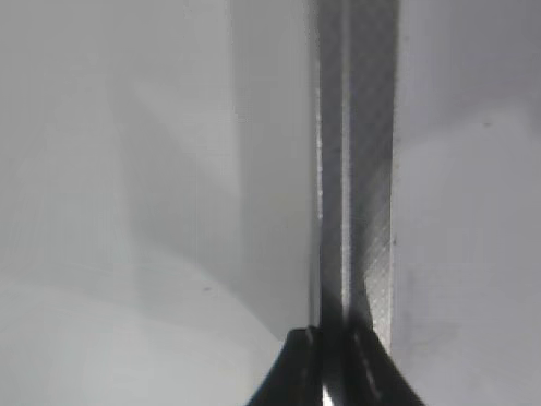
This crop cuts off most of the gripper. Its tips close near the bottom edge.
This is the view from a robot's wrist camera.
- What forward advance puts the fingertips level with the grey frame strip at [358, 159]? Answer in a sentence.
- The axial distance from the jaws to the grey frame strip at [358, 159] is 23 millimeters.
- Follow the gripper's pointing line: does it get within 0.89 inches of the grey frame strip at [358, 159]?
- no
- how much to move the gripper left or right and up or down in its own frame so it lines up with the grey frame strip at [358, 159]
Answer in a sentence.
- To line the gripper up with the grey frame strip at [358, 159] in its own frame, it should move 5 millimeters right and 46 millimeters up.
